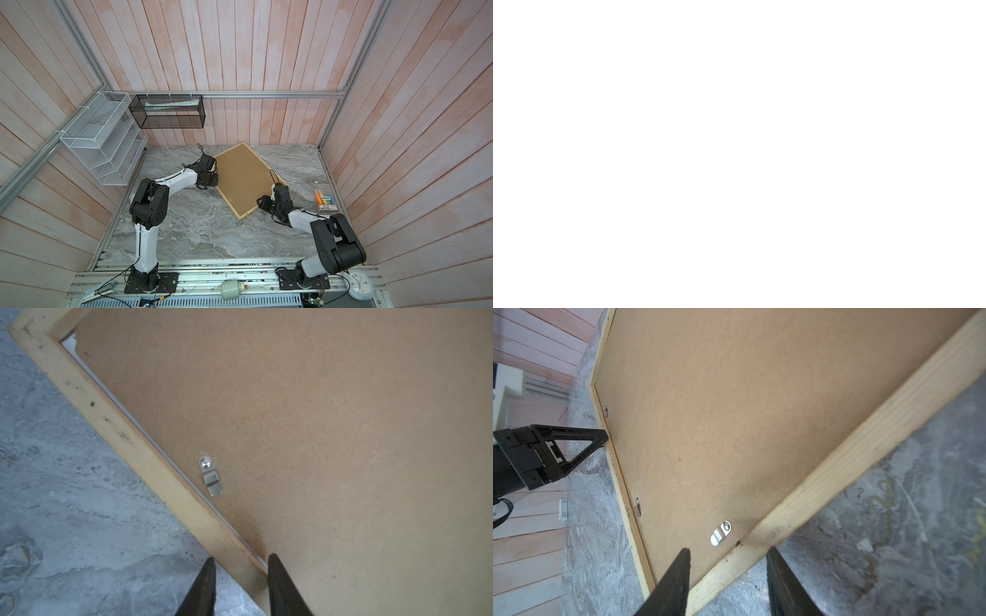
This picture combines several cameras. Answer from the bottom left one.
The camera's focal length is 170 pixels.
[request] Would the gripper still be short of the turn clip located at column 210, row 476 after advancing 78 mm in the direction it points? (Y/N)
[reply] N
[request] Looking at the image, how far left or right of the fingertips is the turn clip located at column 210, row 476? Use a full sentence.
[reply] The lateral move that lines the hand up with the turn clip located at column 210, row 476 is 0.018 m left.
